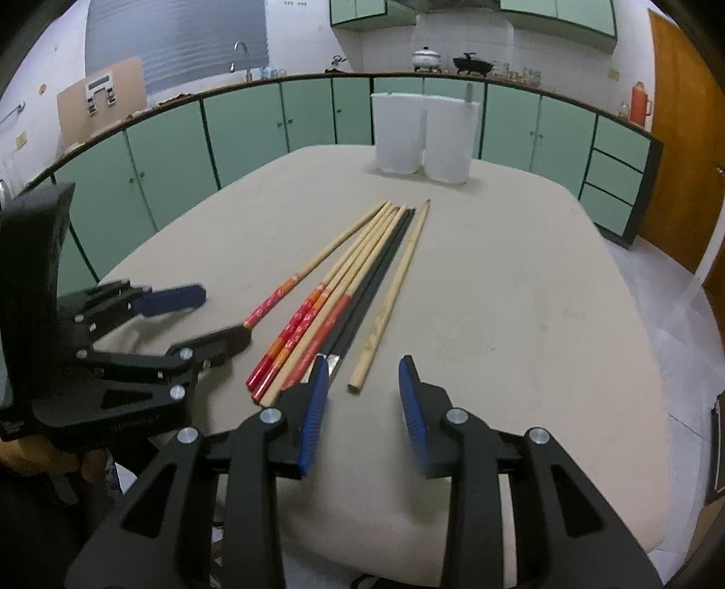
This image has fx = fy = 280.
1. Estimate depth: pixel <579, 166>. Give it in centimetres. Roughly is fine.
116 centimetres.
2. How far away from the viewer does pixel <210, 389> sit? Give it in centimetres. Roughly is fine.
14 centimetres.
3. Measure how far pixel <552, 405> and pixel <210, 370> are from each other. Give it in centimetres. Roughly is fine.
20 centimetres.
4. From the camera's point of view, is pixel <487, 164> more than 70 centimetres away? Return a boolean.
False
5. what depth is pixel <552, 405> at
Give it in centimetres. Roughly is fine.
12 centimetres.
6. please estimate depth for pixel <459, 273>
Give it in centimetres. Roughly is fine.
21 centimetres.
7. From the camera's viewpoint, is pixel <433, 166> closer in than pixel <210, 370>? Return a boolean.
False
